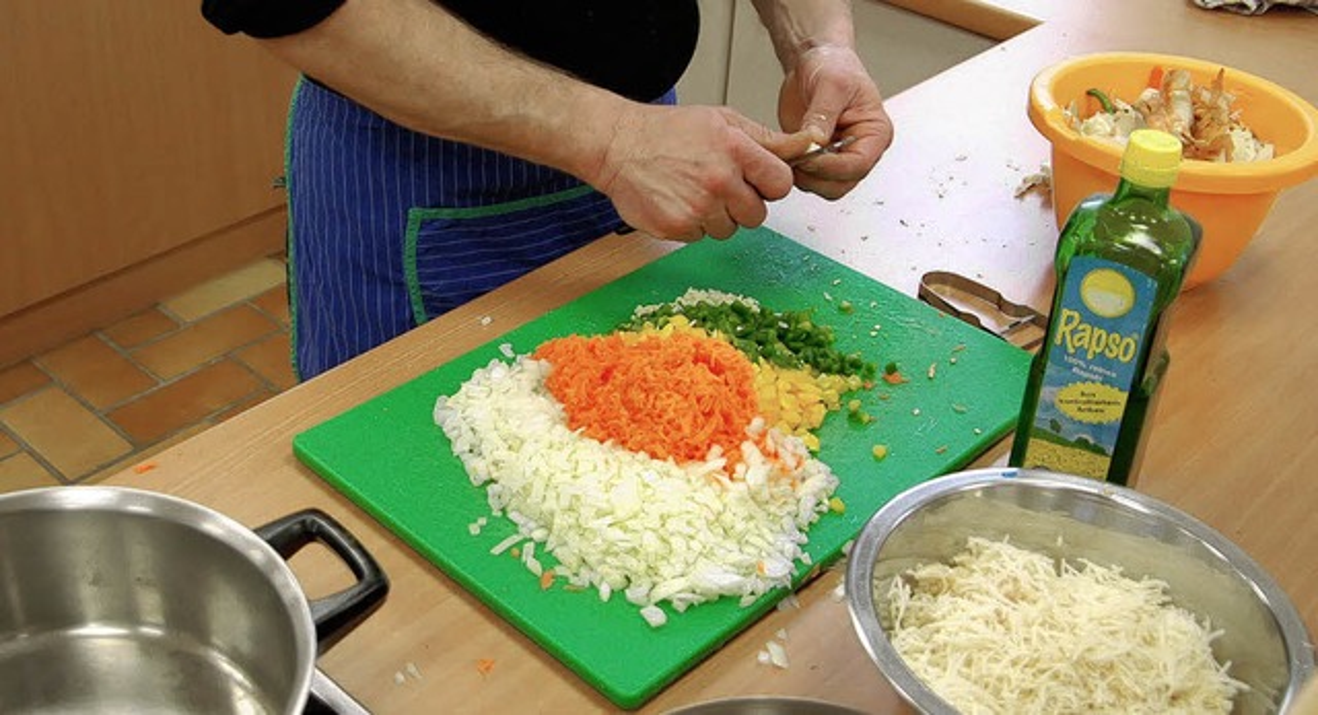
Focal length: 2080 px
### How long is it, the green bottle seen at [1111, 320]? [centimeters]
25.4 centimeters

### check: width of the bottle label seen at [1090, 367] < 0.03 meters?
no

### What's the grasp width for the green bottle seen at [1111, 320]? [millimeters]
83 millimeters

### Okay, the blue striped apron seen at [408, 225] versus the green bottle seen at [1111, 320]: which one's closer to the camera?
the green bottle

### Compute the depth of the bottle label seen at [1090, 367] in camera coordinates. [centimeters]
151.3 centimeters

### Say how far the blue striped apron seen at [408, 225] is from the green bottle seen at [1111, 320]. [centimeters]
72.3 centimeters

